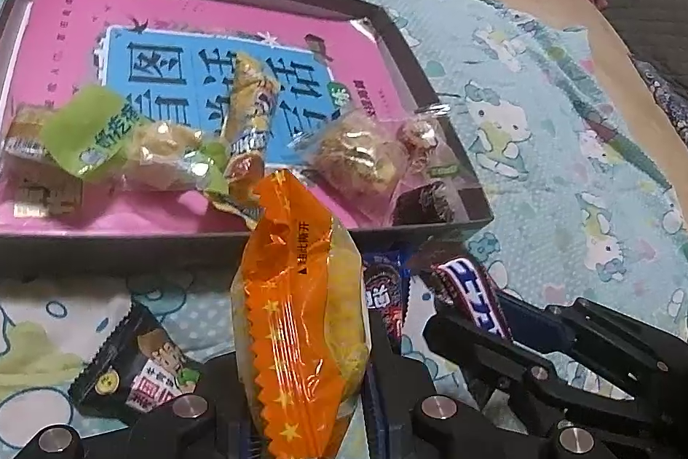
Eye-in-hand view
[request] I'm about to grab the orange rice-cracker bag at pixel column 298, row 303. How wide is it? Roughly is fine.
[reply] approx. 25 mm
